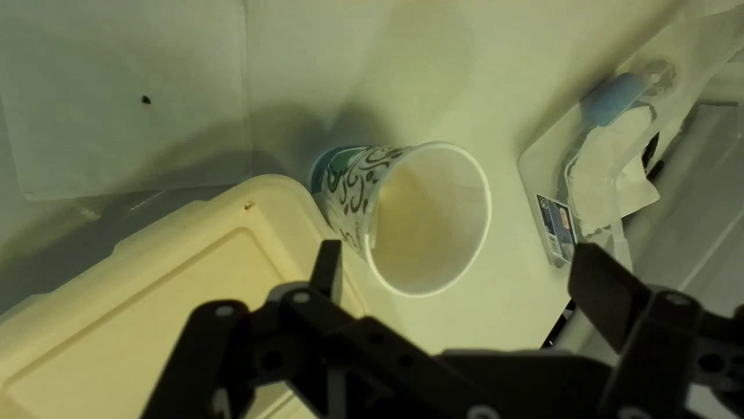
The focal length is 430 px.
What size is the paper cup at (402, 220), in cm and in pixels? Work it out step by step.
Real size: about 9.9 cm
Edge pixels: (330, 224), (490, 216)
Size in pixels = sqrt((490 - 330)^2 + (224 - 216)^2) = 160 px
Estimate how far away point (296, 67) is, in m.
0.286
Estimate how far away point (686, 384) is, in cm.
7.8
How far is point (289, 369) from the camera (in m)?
0.116
